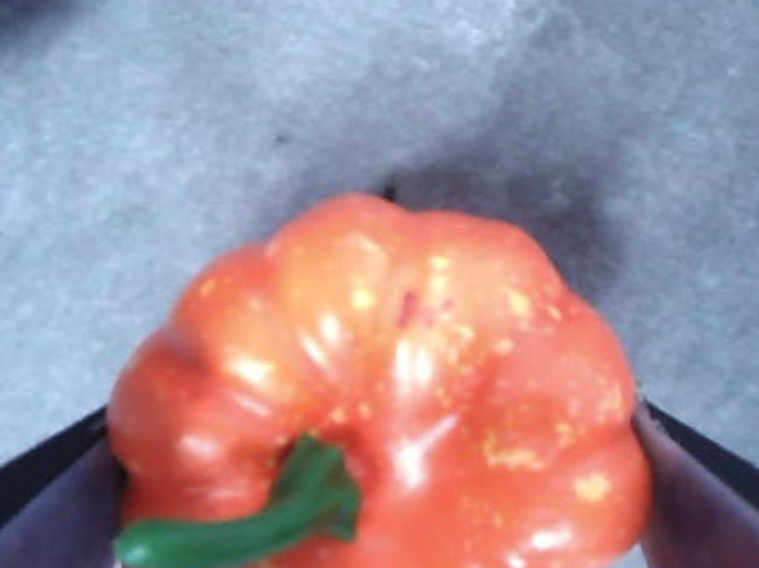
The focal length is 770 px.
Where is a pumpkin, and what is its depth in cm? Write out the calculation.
Position in the image: (386, 391)
Edge pixels: (111, 435), (631, 435)
Span in pixels = 631 - 111 = 520 px
Physical span: about 7.2 cm
Depth = focal length * physical span / span in pixels = 770 * 7.2 / 520 = 10.7 cm
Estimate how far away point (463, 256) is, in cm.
10.8
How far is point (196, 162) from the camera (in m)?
0.16
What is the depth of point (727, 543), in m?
0.10
